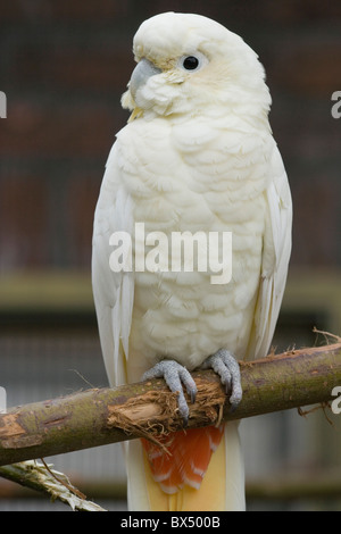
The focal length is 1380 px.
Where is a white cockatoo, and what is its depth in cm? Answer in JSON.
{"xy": [191, 193], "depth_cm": 80.2}
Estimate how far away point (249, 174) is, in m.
0.810
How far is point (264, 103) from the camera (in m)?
0.824
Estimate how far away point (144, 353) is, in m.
0.836
